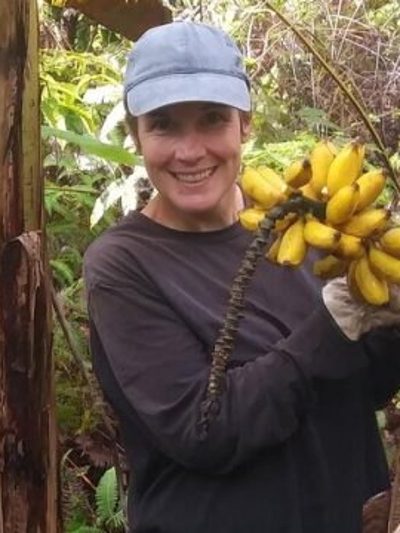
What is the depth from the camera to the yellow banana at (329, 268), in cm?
105.8
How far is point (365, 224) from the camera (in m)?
1.006
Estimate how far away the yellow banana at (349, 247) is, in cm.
100.0
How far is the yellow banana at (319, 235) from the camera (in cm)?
99.1
